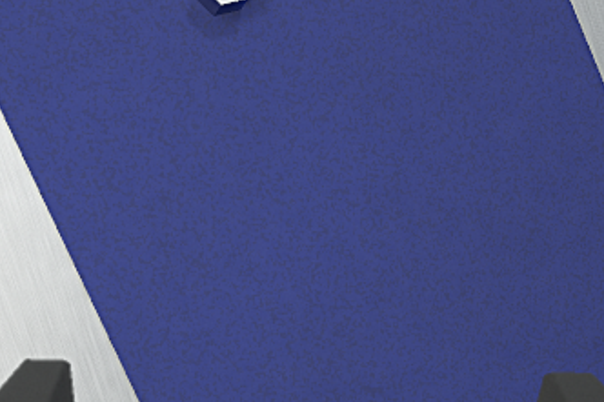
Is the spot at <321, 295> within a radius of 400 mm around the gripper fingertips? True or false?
True
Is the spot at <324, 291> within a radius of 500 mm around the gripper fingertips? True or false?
True
